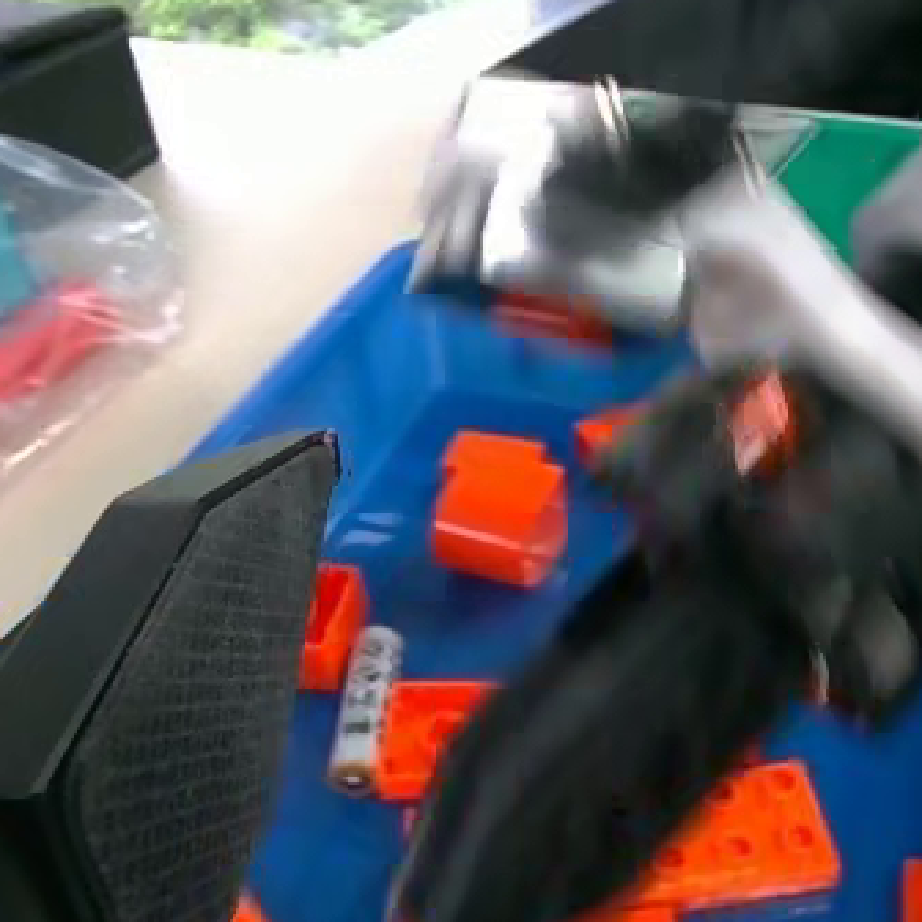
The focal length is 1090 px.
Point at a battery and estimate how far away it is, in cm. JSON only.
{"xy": [377, 654], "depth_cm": 28.0}
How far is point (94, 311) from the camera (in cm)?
40.0
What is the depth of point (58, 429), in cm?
38.8
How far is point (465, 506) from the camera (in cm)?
31.1
